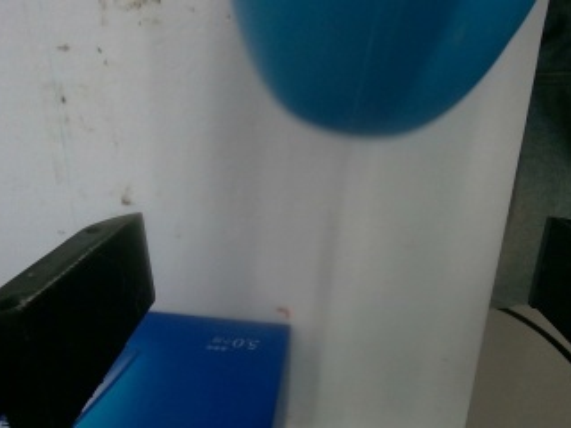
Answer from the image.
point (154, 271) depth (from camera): 286 mm
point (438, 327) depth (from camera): 275 mm
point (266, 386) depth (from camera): 225 mm
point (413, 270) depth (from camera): 265 mm
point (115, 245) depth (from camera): 82 mm
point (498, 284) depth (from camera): 357 mm
